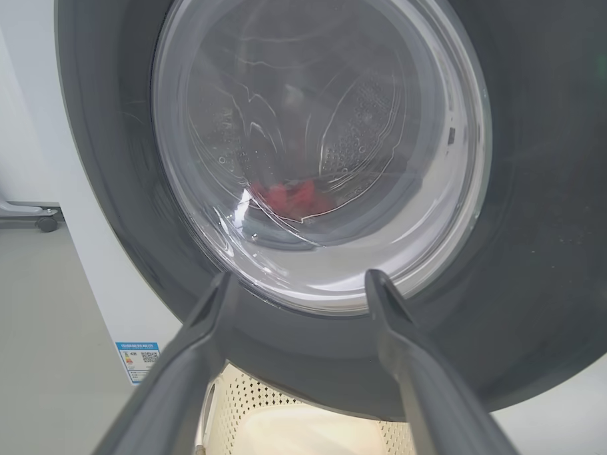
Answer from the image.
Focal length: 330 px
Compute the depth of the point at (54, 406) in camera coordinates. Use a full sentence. The z-distance from the camera to the point at (54, 406) is 44cm.
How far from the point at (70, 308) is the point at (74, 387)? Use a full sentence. Going straight from the point at (74, 387) to the point at (70, 308) covers 17cm.
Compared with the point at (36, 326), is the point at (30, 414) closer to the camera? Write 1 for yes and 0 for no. 1
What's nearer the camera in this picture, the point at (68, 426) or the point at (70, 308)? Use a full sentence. For the point at (68, 426) versus the point at (70, 308), closer to the camera is the point at (68, 426).
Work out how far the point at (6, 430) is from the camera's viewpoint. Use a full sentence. The range from the camera to the point at (6, 430) is 40cm.
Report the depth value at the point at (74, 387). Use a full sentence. Relative to the camera, the point at (74, 387) sits at a depth of 47cm.
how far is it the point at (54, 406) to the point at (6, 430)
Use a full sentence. The vector from the point at (54, 406) to the point at (6, 430) has a length of 6cm.
